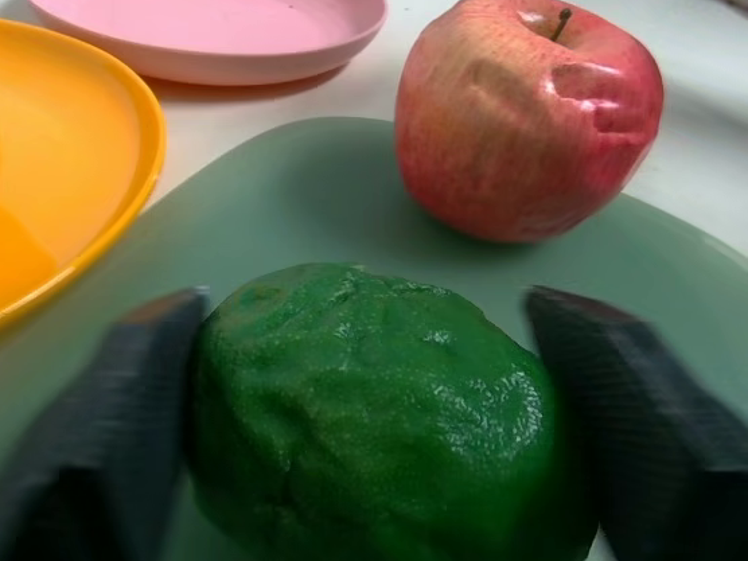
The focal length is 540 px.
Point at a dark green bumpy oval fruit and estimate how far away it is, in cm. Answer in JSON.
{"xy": [378, 437], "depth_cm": 6.7}
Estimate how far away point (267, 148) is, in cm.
20.8
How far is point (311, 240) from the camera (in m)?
0.168
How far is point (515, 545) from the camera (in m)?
0.067
